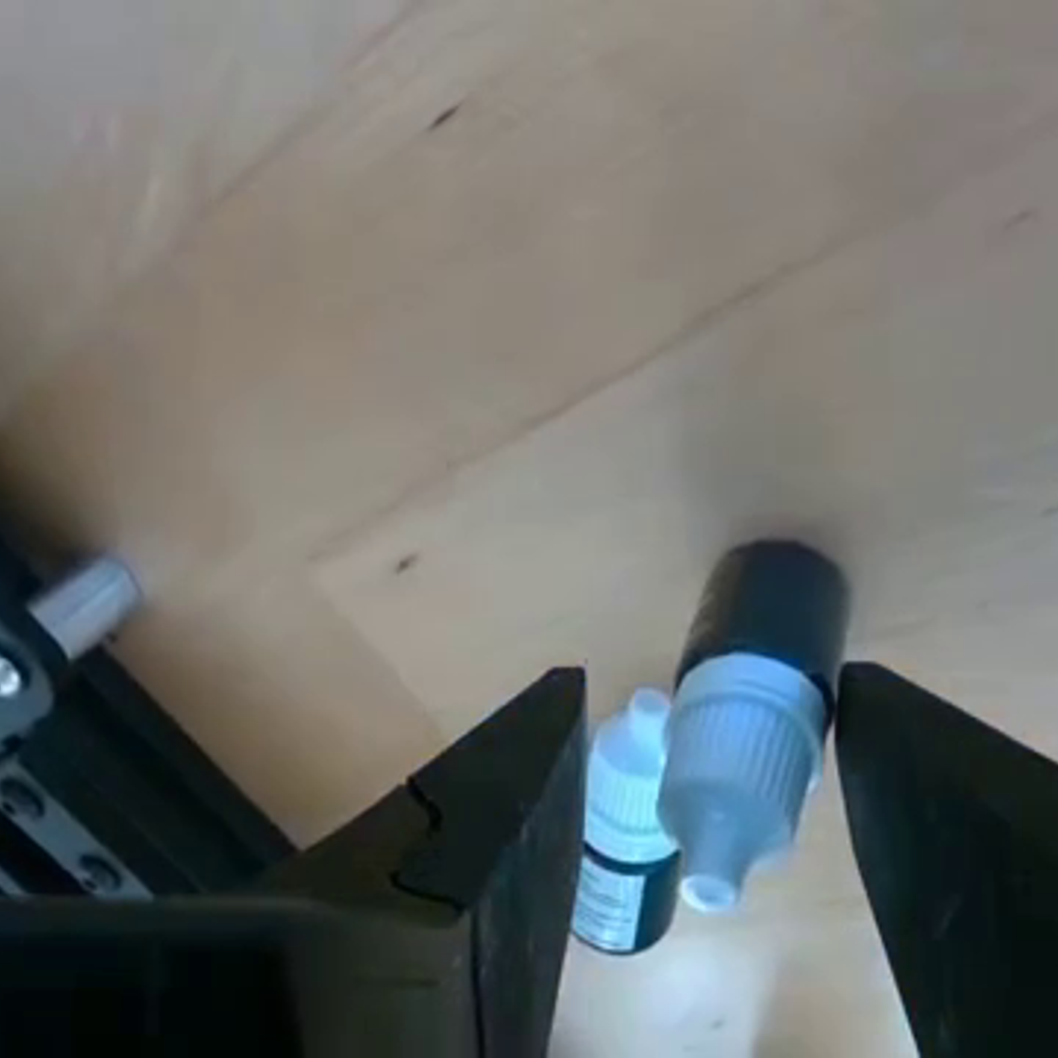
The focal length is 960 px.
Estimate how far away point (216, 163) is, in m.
0.128
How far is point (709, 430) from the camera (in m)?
0.129
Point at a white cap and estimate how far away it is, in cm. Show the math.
Location: (747, 709)
Endpoints: (717, 909), (759, 657)
Size in the image = √((759 - 717)² + (909 - 657)²) = 255 px
Real size ≈ 2.8 cm
Distance = focal length · real size / size in the image = 960 · 2.8 / 255 = 10.5 cm
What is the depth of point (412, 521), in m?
0.150
